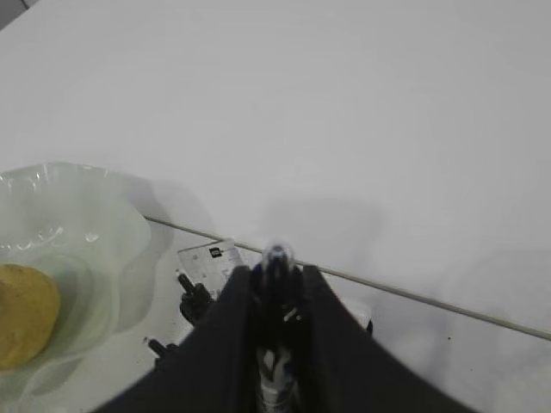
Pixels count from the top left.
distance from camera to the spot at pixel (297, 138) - 42.8 cm
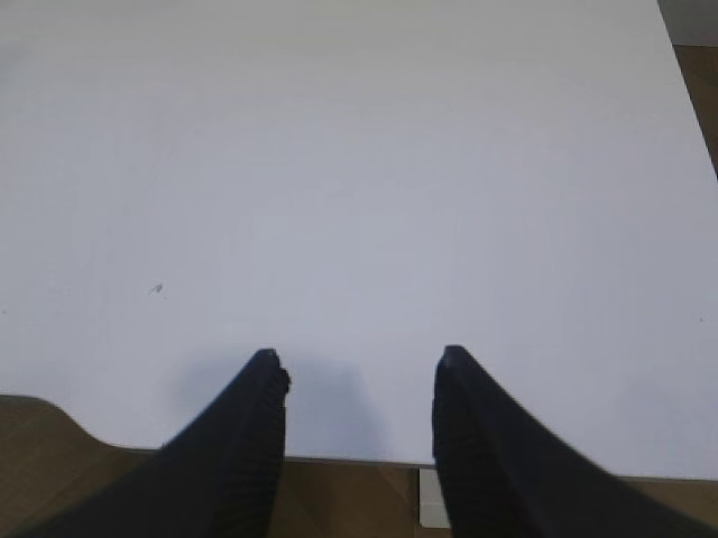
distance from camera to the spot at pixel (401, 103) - 43.7 cm
